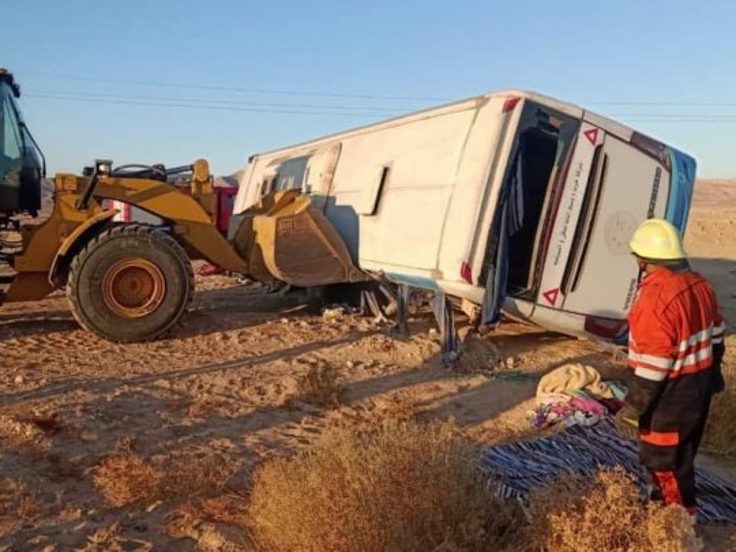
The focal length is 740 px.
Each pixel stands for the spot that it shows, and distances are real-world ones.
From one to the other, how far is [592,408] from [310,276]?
14.6ft

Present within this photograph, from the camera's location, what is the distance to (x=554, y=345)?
9.40 metres

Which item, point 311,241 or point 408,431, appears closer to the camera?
point 408,431

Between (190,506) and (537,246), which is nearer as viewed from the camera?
(190,506)

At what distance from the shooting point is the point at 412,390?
715 cm

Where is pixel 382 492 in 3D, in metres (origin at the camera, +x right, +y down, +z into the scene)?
(0.07, 1.01, 3.44)

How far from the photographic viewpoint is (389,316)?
10064 mm

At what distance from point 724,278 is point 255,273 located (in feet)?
42.1

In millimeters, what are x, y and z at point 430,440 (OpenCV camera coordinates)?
(311, 832, 3744)

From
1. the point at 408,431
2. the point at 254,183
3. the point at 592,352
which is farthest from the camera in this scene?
the point at 254,183

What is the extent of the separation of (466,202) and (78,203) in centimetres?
449

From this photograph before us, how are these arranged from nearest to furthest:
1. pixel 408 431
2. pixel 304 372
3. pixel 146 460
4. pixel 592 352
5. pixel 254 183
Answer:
pixel 408 431 → pixel 146 460 → pixel 304 372 → pixel 592 352 → pixel 254 183

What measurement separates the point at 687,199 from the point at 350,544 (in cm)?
667

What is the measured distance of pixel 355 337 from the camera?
907cm

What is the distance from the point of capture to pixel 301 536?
3.34 m

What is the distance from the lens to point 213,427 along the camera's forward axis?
19.0 ft

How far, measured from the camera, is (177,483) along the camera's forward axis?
14.7 feet

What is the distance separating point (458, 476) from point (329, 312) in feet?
22.2

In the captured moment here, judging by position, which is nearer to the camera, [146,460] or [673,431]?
[673,431]

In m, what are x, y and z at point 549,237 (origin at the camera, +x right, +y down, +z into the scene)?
(1.90, -0.40, 7.84)

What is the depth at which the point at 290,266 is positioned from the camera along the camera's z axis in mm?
9284

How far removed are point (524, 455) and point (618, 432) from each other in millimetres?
951

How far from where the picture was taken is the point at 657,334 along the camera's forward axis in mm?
3829
